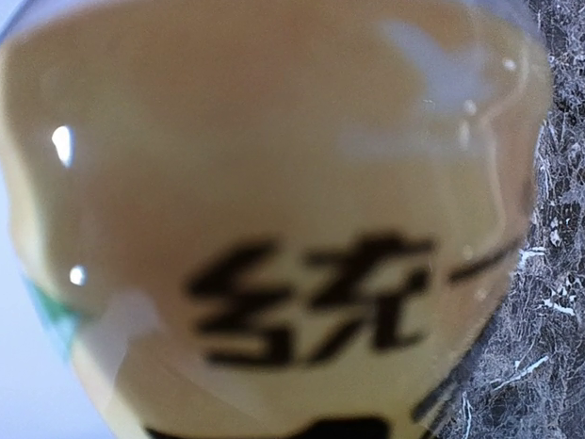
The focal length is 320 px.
1. How much distance separates the camera from the spot at (x=488, y=345)?
Estimated at 12.6 inches.
2. is the spot at (x=540, y=162) closer than 5 inches to the camera
Write 1 for yes and 0 for no.
0
3. closest to cam between the spot at (x=479, y=407) and the spot at (x=94, y=432)?
That would be the spot at (x=479, y=407).
4. The spot at (x=94, y=432) from the spot at (x=520, y=353), distance?
Estimated: 27.6 inches.
5. What distance separates the spot at (x=520, y=353) from the camera?
Approximately 10.8 inches.
6. Let me know the depth of the spot at (x=478, y=424).
That's 11.9 inches.
7. How far from the camera would you say the spot at (x=517, y=350) is?
I'd estimate 11.0 inches.
